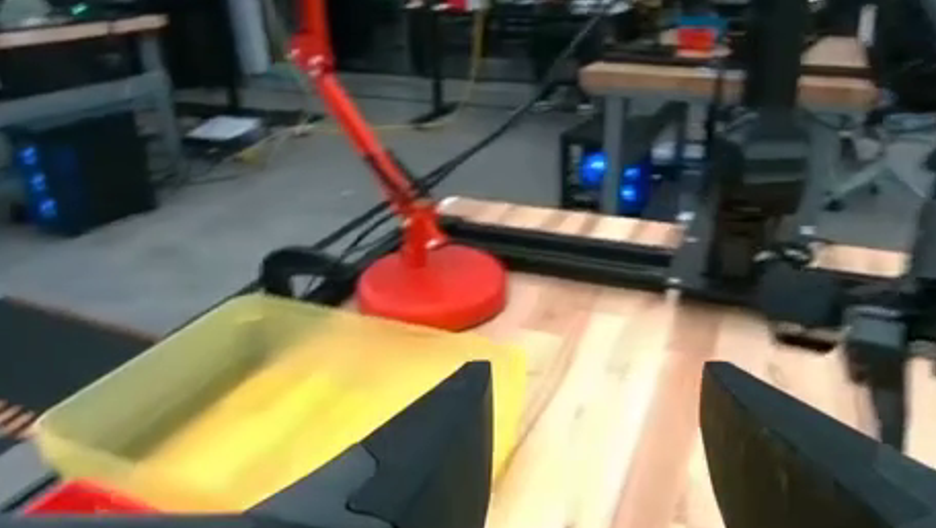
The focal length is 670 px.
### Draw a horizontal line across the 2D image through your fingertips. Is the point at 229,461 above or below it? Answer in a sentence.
The point at 229,461 appears below the fingertips in the 2D image.

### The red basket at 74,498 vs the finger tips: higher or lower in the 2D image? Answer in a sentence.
The red basket at 74,498 is lower in the 2D image.

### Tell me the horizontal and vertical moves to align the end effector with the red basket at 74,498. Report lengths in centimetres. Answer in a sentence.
Jog 26.1 cm left and 17.6 cm down.

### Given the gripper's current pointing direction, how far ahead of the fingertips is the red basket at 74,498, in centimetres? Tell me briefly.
19.3 cm along the approach axis.

